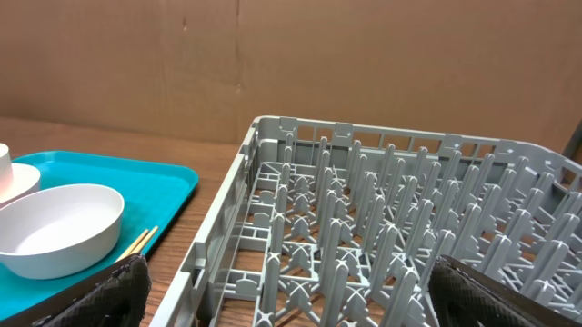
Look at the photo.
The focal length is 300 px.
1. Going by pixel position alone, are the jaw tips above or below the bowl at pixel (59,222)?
The jaw tips appear below the bowl at pixel (59,222) in the picture.
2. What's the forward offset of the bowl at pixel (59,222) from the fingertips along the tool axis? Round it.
Close to 21cm.
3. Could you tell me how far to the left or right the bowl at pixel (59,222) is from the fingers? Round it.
27cm to the left, roughly.
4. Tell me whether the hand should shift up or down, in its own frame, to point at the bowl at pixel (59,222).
You'd move down.
